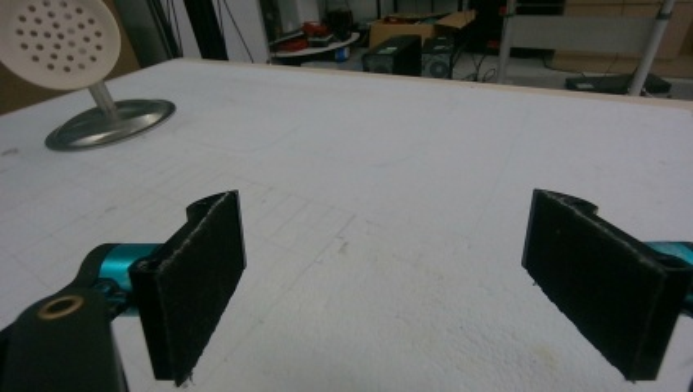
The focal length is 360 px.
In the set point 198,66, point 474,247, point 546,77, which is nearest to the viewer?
point 474,247

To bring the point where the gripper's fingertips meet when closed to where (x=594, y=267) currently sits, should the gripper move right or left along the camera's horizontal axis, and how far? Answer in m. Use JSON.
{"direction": "right", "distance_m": 0.044}

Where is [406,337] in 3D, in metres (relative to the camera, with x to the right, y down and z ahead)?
(0.028, 0.067, 0.167)

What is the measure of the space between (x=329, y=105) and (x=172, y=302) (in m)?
0.37

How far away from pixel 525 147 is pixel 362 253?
177mm

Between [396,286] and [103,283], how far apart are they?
148mm

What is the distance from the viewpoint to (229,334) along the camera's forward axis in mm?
178

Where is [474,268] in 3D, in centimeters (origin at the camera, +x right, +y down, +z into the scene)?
(7.1, 4.1, 19.6)

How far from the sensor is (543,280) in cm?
9.3

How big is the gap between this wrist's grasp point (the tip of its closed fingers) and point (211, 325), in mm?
56

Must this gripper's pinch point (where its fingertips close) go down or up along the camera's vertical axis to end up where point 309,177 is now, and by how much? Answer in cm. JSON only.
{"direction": "up", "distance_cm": 2.1}

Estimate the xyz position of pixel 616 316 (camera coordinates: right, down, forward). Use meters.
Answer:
(0.053, 0.024, 0.069)

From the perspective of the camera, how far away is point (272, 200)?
0.887 ft

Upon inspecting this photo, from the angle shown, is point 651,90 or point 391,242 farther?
point 651,90

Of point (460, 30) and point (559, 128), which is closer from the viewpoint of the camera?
point (559, 128)

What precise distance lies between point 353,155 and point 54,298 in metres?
0.27

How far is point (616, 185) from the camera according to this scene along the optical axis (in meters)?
0.24

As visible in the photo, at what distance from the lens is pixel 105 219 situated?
0.895 feet

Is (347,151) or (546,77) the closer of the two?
(347,151)

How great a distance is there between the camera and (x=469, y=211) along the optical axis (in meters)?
0.23

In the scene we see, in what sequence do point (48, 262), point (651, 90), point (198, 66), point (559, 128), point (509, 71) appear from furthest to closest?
point (509, 71), point (651, 90), point (198, 66), point (559, 128), point (48, 262)

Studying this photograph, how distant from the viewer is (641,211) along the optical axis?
0.22 metres

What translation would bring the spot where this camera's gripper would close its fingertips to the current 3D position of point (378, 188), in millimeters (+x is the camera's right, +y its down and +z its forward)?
(15, -12, 156)

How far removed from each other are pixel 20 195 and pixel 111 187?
0.09m

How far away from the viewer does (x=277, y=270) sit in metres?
0.21

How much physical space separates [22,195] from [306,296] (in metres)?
0.30

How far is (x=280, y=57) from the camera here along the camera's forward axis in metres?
3.04
